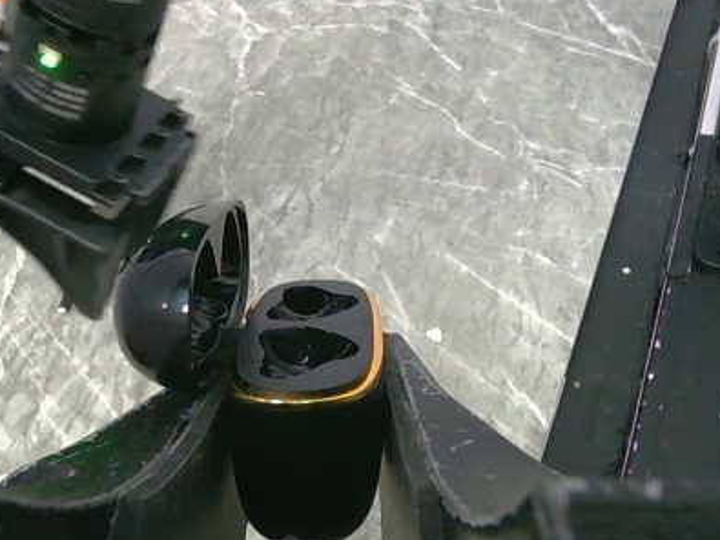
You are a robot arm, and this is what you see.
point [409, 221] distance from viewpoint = 17.9 inches.
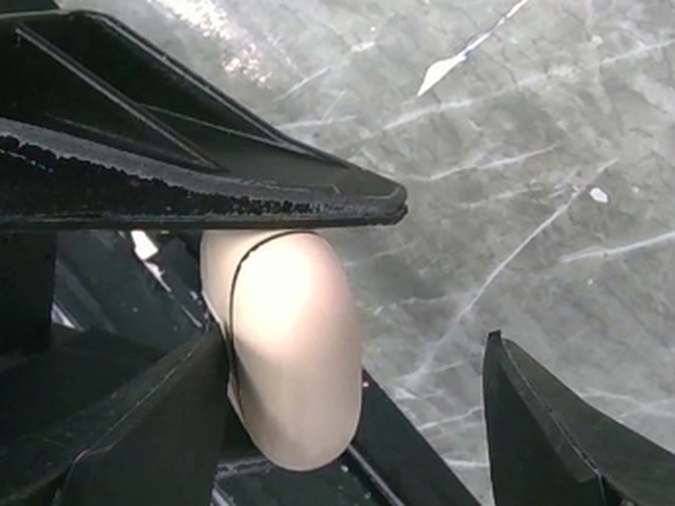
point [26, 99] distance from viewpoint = 5.9 inches.
